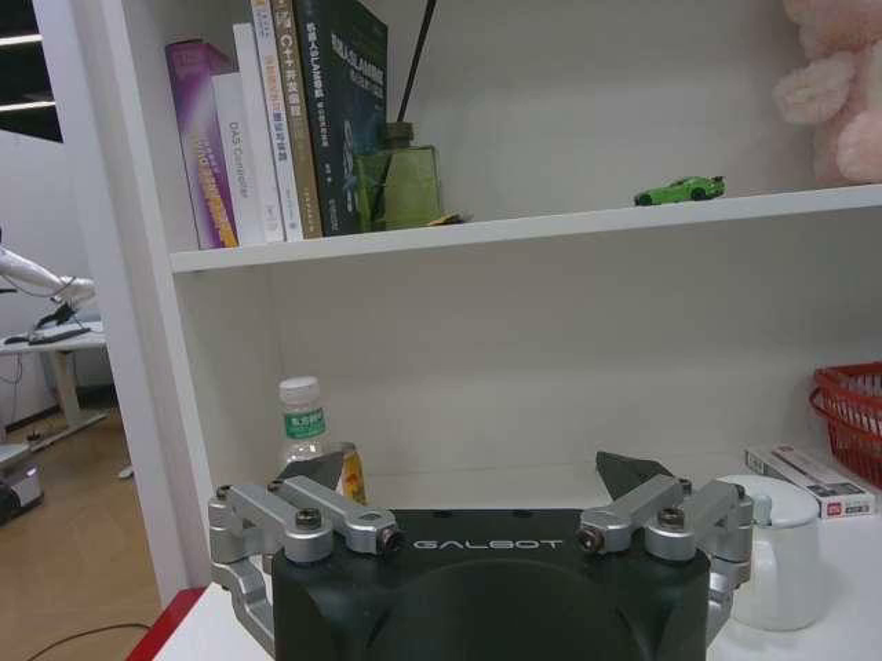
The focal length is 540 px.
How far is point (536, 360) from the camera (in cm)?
75.4
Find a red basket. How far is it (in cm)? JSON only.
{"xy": [846, 398], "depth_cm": 63.4}
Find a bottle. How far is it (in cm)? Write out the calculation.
Location: (400, 189)
Endpoints: (359, 179), (437, 171)
Span in pixels = √((437 - 359)² + (179 - 171)²) = 78 px
Real span ≈ 8.8 cm
Distance from the camera = focal length · real span / span in pixels = 540 · 8.8 / 78 = 60.9 cm
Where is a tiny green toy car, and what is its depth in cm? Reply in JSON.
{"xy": [686, 189], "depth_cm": 51.2}
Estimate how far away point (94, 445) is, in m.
3.414
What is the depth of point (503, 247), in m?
0.723
